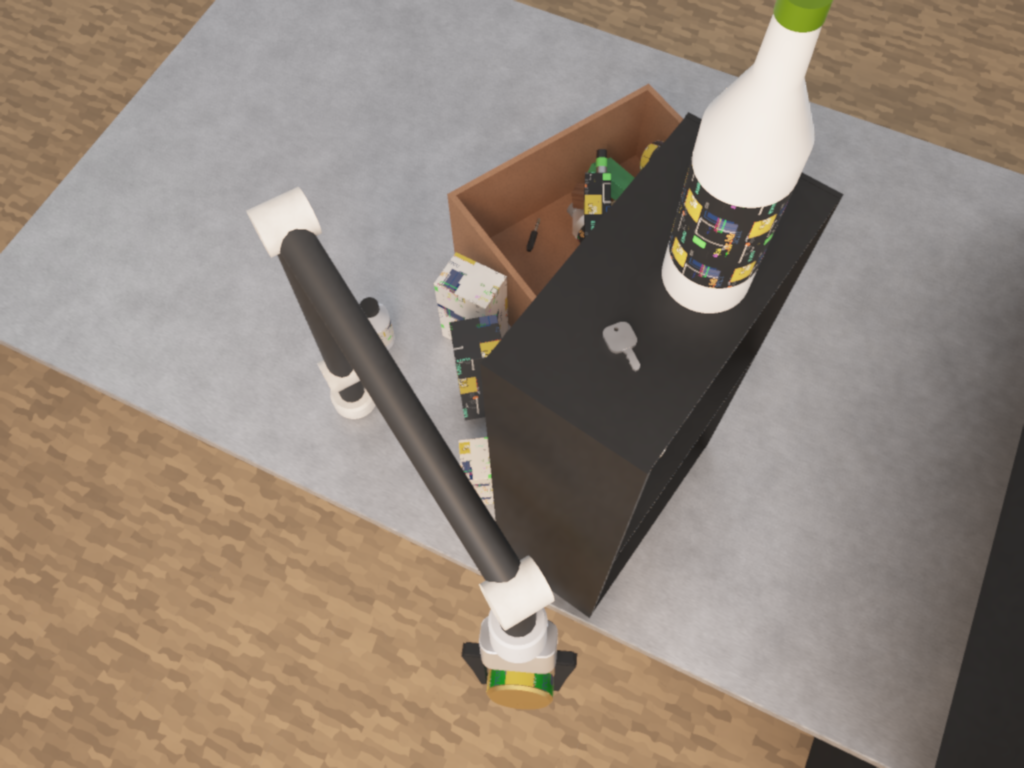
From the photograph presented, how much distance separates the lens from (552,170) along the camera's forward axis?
1.492 m

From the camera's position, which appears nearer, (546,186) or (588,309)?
(588,309)

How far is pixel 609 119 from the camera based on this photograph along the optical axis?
1.471 metres

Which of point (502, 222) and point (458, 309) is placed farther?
point (502, 222)

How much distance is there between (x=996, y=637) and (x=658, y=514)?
1.556 ft

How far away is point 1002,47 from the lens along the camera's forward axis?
2540 millimetres

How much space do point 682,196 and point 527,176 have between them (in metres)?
0.824

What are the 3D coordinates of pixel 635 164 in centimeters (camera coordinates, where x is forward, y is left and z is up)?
(161.1, -22.6, 40.2)

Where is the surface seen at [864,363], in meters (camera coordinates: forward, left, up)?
(1.442, -0.578, 0.034)

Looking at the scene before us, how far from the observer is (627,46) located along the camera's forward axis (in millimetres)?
1736

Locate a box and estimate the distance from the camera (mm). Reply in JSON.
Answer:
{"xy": [470, 293], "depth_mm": 1310}

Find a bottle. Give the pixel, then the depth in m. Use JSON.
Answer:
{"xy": [745, 166], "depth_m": 0.579}

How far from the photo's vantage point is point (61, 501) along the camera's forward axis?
1.997m

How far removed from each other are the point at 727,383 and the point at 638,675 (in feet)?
3.179

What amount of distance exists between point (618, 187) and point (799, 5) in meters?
0.996

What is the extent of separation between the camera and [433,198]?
1.588m

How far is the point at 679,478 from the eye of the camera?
53.38 inches

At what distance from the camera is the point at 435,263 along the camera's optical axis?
1.530 metres

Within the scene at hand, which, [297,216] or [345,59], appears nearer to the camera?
[297,216]
